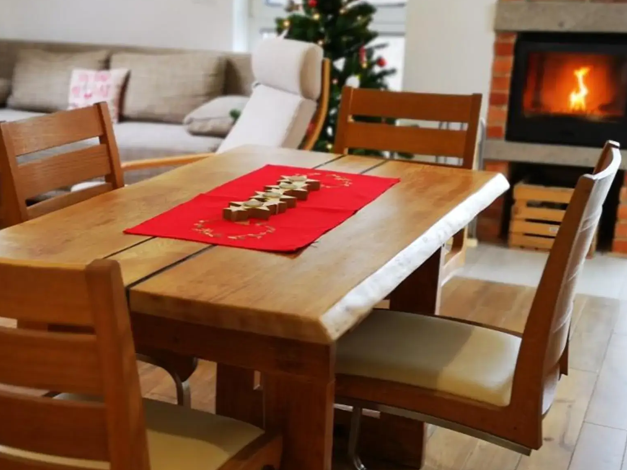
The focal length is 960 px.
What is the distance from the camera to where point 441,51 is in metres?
4.71

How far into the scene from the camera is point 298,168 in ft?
8.50

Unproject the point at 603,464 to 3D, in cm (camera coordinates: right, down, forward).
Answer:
(77, 61, 261)

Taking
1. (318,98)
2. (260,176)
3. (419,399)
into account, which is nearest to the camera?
(419,399)

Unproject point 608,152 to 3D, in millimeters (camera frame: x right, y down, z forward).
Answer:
(568, -159, 1930)

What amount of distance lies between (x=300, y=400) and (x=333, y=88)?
302 cm

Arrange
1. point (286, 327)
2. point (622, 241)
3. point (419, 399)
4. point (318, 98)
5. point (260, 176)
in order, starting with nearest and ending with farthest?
point (286, 327) < point (419, 399) < point (260, 176) < point (318, 98) < point (622, 241)

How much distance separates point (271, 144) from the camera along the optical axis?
3.81 m

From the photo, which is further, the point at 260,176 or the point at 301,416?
the point at 260,176

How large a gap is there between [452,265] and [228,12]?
235cm

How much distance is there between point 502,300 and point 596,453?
127cm

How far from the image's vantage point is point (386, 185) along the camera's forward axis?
7.88ft

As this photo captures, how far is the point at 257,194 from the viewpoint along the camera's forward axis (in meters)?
2.17

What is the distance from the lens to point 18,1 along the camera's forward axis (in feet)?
20.5

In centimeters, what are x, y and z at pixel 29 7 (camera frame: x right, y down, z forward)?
(-186, -149, 620)

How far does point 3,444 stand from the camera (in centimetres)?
126

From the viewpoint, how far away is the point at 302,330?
1.45 metres

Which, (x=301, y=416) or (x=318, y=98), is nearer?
(x=301, y=416)

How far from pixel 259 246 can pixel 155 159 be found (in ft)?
7.63

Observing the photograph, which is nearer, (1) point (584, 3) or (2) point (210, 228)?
(2) point (210, 228)

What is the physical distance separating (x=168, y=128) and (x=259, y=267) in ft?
11.9

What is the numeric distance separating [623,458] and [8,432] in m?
1.91

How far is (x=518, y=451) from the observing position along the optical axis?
1824 mm
